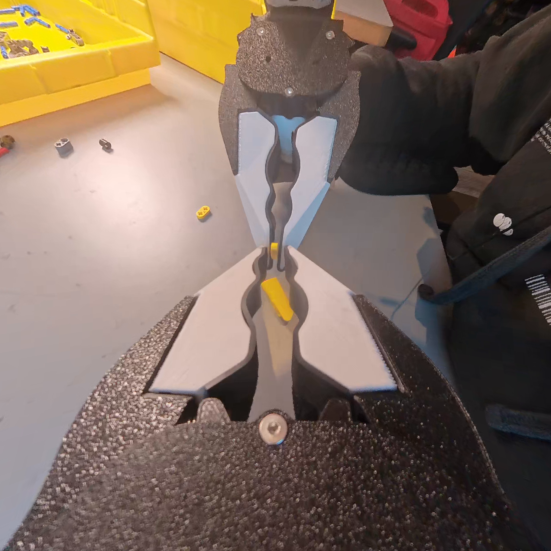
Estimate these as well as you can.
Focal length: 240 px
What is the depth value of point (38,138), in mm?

251 mm

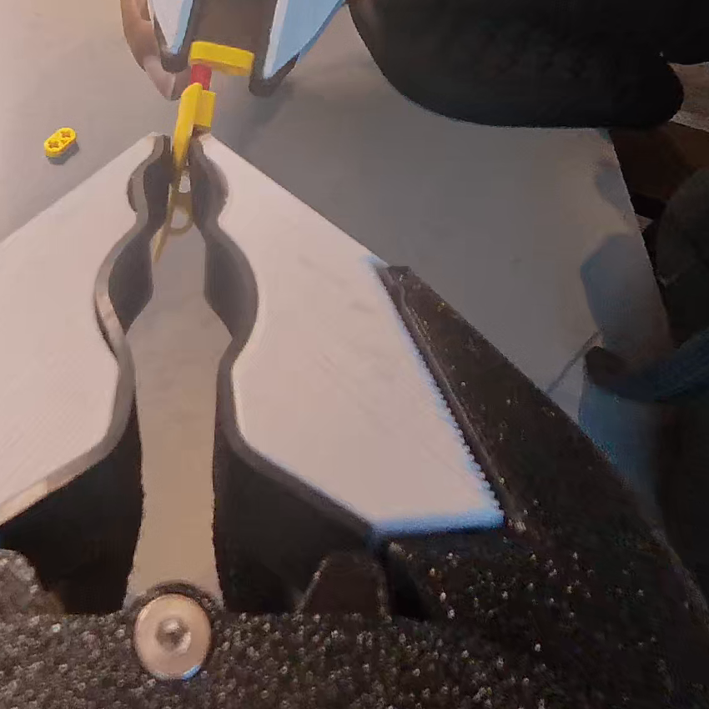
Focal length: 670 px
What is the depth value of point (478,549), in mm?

72 mm

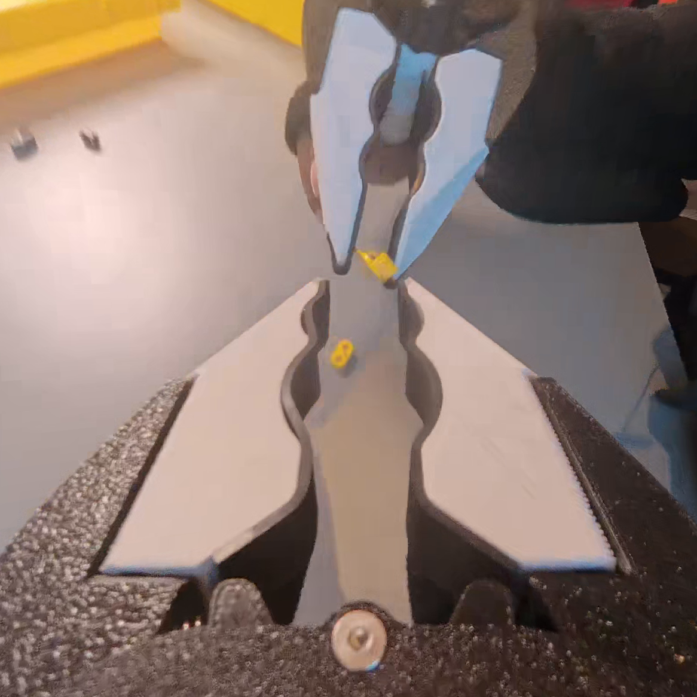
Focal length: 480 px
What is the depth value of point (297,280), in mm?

270 mm

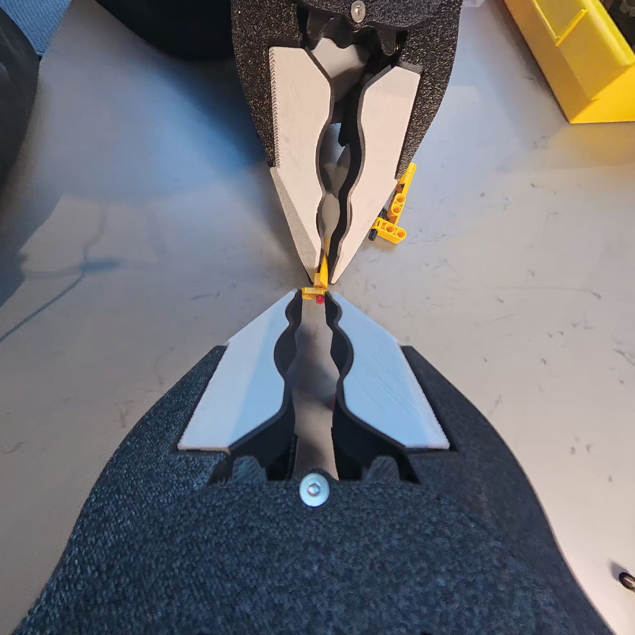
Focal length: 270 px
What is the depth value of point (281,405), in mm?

72 mm

